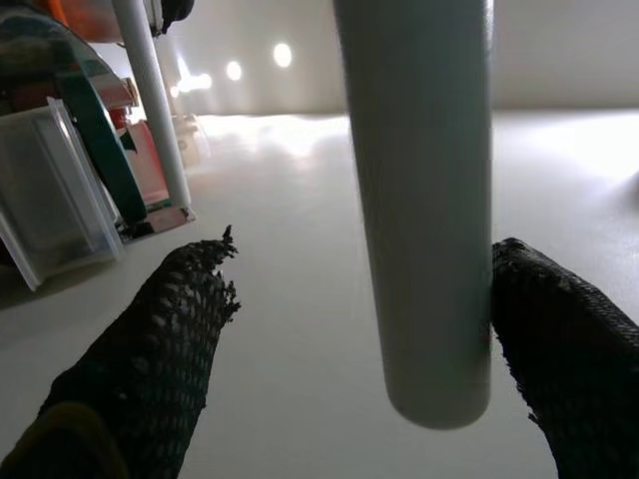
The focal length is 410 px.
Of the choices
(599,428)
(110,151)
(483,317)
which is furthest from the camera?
(110,151)

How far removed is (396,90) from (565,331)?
0.160ft

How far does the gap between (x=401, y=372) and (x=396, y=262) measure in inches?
1.08

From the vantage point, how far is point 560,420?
0.07 m

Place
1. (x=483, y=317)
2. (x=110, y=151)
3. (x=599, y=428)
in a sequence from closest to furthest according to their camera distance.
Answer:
(x=599, y=428) → (x=483, y=317) → (x=110, y=151)

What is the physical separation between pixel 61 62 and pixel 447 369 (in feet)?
3.93

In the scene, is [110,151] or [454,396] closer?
[454,396]

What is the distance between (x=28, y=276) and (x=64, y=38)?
62.2 centimetres

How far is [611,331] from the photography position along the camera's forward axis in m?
0.06

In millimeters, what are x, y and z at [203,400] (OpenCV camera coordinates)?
(-22, 31, 78)

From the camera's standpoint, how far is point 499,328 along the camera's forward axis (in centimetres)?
8.4

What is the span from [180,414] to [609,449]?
0.214 ft

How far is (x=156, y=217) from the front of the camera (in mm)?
923

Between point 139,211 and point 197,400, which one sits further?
point 139,211

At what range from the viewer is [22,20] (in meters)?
0.91

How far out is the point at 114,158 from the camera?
757mm

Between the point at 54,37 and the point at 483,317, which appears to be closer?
the point at 483,317

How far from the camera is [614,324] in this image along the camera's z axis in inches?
2.53

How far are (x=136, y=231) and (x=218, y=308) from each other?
2.698 feet

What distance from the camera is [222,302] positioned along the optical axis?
0.09 metres

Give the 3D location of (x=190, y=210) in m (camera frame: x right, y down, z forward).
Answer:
(-0.290, -0.059, 0.935)

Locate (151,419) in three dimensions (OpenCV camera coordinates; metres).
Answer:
(-0.024, 0.027, 0.060)

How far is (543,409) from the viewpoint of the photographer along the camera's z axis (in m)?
0.07
